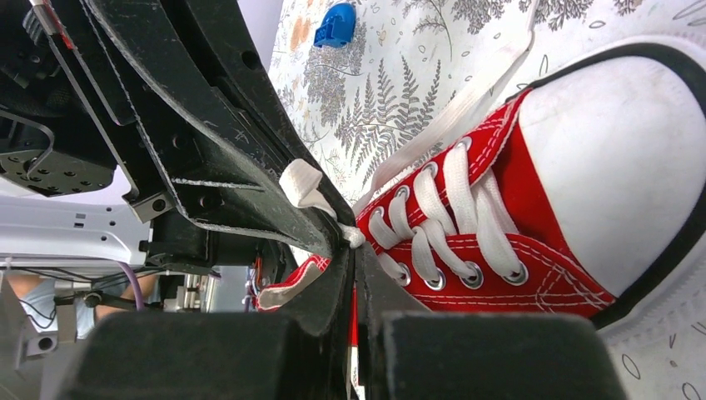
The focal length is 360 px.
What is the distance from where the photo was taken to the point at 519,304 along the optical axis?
11.2 cm

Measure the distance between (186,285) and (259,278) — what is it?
101.0cm

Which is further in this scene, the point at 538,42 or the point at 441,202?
the point at 538,42

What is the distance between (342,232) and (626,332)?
4.03 inches

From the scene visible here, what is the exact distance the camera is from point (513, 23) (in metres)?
0.172

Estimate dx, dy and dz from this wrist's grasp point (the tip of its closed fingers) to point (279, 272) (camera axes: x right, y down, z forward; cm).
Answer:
(-9.1, 6.4, 28.2)

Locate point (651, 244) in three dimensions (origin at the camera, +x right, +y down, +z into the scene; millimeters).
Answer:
(70, 10, 84)

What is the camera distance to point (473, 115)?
0.619 feet

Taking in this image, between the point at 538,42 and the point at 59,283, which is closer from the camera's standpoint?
the point at 538,42

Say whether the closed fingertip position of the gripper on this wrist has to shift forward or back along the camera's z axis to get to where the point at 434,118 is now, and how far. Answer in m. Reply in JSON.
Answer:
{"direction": "forward", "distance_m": 0.068}

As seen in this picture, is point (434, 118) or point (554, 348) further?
point (434, 118)

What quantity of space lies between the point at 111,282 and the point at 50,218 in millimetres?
445

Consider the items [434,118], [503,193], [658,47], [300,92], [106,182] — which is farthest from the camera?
[300,92]

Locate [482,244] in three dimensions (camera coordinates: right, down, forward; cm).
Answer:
(4.1, 1.3, 11.6)

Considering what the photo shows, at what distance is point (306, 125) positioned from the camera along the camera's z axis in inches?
16.25

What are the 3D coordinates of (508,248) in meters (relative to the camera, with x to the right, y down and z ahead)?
(0.047, 0.014, 0.110)

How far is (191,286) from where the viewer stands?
1.299 meters

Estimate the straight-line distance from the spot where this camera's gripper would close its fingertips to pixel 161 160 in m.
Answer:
0.089

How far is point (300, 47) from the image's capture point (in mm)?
463

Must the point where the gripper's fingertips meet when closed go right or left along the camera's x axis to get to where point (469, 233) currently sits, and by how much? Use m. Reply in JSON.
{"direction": "right", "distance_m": 0.040}

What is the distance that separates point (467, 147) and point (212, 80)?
10.1 cm

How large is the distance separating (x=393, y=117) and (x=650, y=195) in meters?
0.189

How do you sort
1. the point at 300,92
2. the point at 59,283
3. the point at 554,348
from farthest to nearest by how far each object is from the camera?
the point at 59,283 > the point at 300,92 > the point at 554,348

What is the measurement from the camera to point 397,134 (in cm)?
25.1

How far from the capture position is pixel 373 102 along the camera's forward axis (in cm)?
28.4

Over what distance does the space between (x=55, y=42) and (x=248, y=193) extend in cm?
8.7

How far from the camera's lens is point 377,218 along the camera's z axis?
0.156 meters
